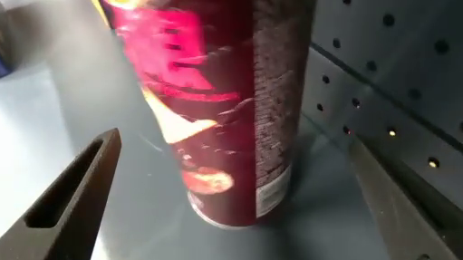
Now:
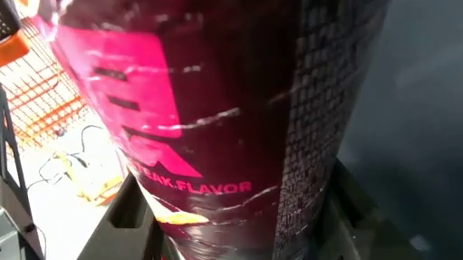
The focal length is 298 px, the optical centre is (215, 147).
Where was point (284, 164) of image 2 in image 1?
on the gripper
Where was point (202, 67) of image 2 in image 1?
moved
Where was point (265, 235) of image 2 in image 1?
on the gripper
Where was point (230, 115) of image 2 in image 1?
moved
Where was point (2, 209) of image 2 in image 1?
out of view
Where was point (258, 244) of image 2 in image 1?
on the gripper
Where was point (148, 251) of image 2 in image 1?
on the gripper
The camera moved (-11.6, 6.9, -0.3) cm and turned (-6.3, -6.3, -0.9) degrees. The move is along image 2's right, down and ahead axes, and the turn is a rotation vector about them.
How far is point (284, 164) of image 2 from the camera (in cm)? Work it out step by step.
Same point in image 1: it moves with the camera, so can't triangulate
Estimated depth ≈ 5.9 cm
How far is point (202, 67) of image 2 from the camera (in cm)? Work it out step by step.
Same point in image 1: it moved, so can't triangulate
Estimated depth ≈ 4.1 cm
